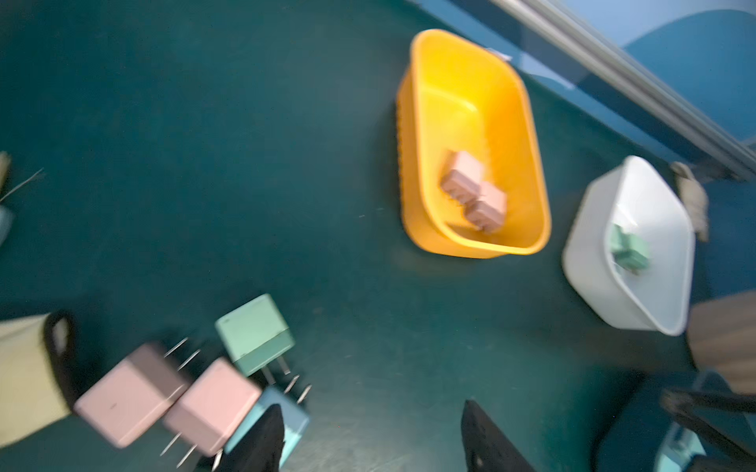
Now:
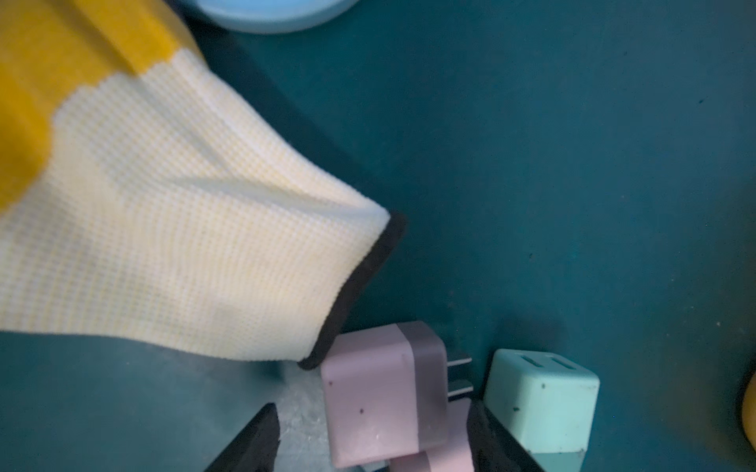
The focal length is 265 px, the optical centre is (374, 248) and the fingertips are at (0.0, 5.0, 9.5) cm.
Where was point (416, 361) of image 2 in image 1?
[132, 363]
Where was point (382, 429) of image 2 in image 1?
[136, 406]
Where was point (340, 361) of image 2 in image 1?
[86, 395]
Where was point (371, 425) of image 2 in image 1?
[126, 409]
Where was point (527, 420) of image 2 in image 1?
[230, 342]
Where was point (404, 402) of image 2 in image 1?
[140, 385]
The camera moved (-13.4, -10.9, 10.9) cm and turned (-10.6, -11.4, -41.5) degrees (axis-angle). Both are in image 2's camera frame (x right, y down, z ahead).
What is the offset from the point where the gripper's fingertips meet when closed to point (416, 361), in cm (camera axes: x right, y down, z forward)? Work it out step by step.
In image 1: (132, 363)
Lens distortion: small
Corrected for the turn = (132, 363) rotated by (10.6, 11.4, 41.5) degrees = (216, 159)
Parallax in y = 159 − 361 = -202 px
Pixels from centre = 159 − 248 = -89 px
Depth = (focal length × move down − pixels from centre × move ahead) ÷ parallax = (265 × (-10.9) − (-89) × 10.9) ÷ (-202) = (-2888.5 − (-970.1)) ÷ (-202) = -1918.4 ÷ (-202) = 9.5 cm
Right of the camera ≈ 1.5 cm
Down from the camera ≈ 3.8 cm
From the fingertips = (right, down, depth) − fingertips = (1.5, 3.8, 9.5) − (0.0, 5.0, 9.5) = (1.5, -1.2, 0.0) cm
Between the fingers? maybe
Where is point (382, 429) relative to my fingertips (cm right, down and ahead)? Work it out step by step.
In image 1: (136, 406)
Lens distortion: small
Corrected for the turn = (136, 406) rotated by (10.6, 11.4, 41.5) degrees = (200, 190)
Parallax in y = 190 − 429 = -239 px
Pixels from centre = 190 − 248 = -58 px
Depth = (focal length × move down − pixels from centre × move ahead) ÷ parallax = (265 × (-10.9) − (-58) × 10.9) ÷ (-239) = (-2888.5 − (-632.2)) ÷ (-239) = -2256.3 ÷ (-239) = 9.4 cm
Right of the camera ≈ 0.3 cm
Down from the camera ≈ 6.1 cm
From the fingertips = (right, down, depth) − fingertips = (0.3, 6.1, 9.4) − (0.0, 5.0, 9.5) = (0.3, 1.1, -0.1) cm
Between the fingers? yes
